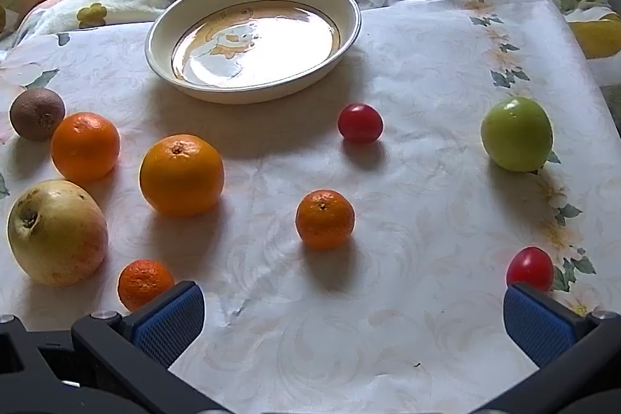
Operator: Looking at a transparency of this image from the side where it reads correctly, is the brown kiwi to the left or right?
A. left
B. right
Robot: A
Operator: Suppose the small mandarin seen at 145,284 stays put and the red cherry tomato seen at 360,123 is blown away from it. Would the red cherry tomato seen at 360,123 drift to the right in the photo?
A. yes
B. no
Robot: A
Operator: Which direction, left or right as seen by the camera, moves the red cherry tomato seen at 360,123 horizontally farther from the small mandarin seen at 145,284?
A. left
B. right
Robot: B
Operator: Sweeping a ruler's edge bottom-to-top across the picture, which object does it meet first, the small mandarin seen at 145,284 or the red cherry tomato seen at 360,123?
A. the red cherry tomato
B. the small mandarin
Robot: B
